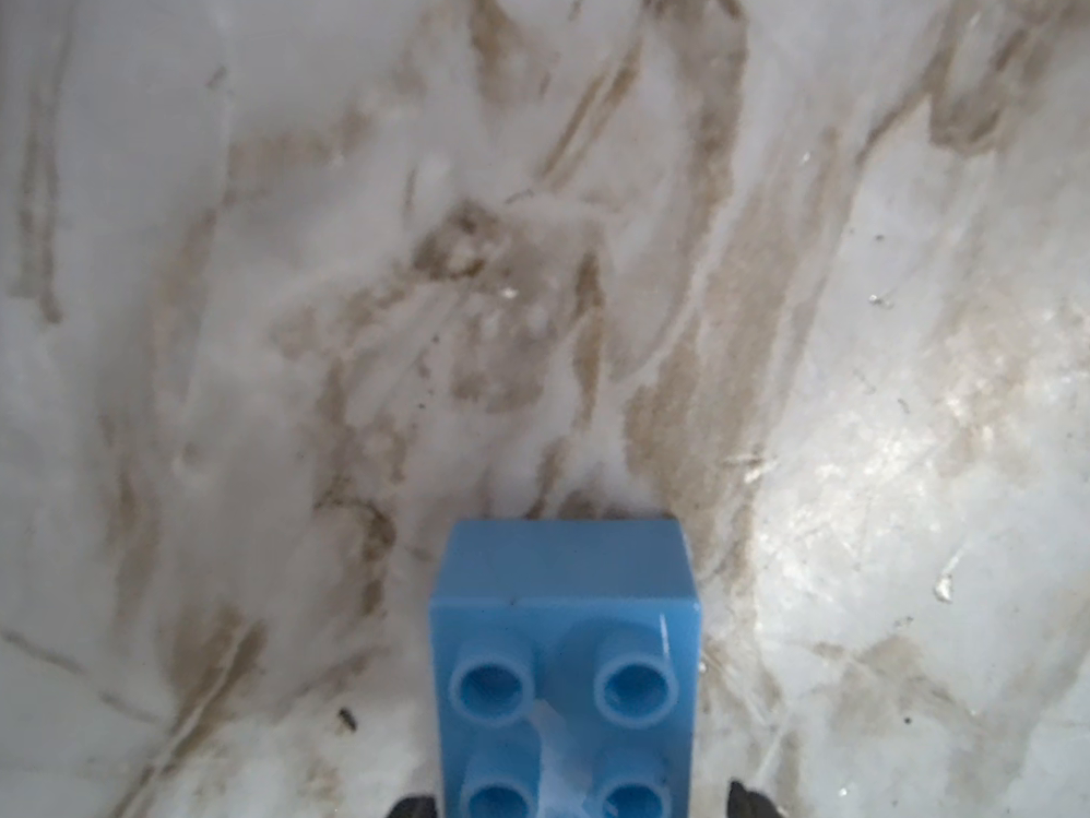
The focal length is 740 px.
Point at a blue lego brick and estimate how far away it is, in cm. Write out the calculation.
Location: (568, 611)
Edge pixels: (442, 772), (689, 772)
Size in pixels = 689 - 442 = 247 px
Actual size ≈ 3.0 cm
Depth = focal length · actual size / size in pixels = 740 · 3.0 / 247 = 9.0 cm
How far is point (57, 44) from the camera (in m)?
0.08
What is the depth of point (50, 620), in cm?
10.6
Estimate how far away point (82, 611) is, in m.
0.11
